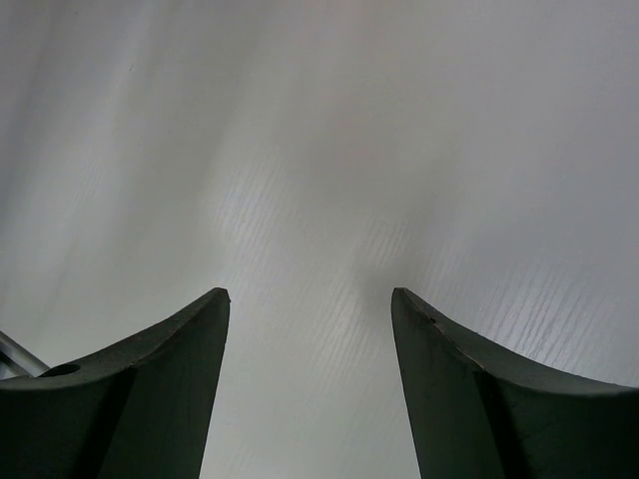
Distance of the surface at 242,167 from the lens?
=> 29.2 cm
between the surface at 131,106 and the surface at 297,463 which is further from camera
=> the surface at 131,106
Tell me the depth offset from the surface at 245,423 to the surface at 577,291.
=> -6.1 cm
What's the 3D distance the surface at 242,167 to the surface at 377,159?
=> 10.1 cm
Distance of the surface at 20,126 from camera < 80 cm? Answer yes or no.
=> yes
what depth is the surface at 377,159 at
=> 26.2 cm
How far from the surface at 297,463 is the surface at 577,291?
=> 21.3 cm
